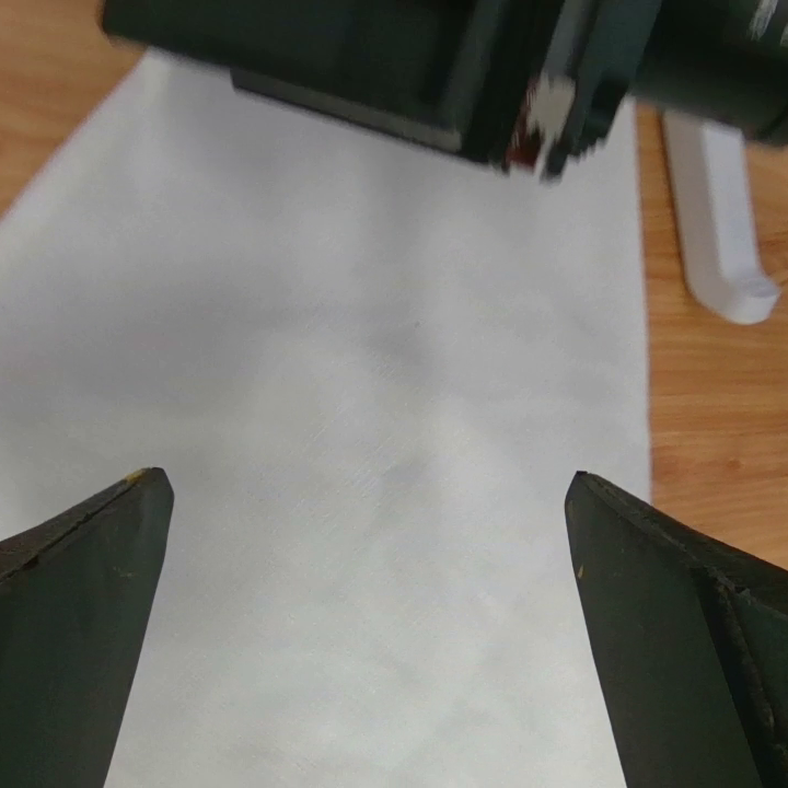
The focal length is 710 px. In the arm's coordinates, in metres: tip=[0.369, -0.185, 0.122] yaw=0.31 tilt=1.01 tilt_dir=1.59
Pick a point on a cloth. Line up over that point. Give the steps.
Cloth: pixel (296, 313)
Where the gripper would land: (236, 473)
Gap right in the image ~ 0.020 m
Gap up in the image ~ 0.058 m
Image right, in the arm's axes = (cos(yaw), sin(yaw)) = (cos(0.31), sin(0.31)) = (0.952, 0.305)
Image up, in the arm's axes = (-sin(yaw), cos(yaw)) = (-0.305, 0.952)
Move = gap right * image right + gap up * image up = 0.020 * (0.952, 0.305) + 0.058 * (-0.305, 0.952) = (0.001, 0.061) m
Goal = tip + move = (0.369, -0.185) + (0.001, 0.061) = (0.370, -0.124) m
Distance to move = sqrt(0.001**2 + 0.061**2) = 0.061 m
Lined up before the move (within 0.02 m)? 0.061 >= 0.02, so no
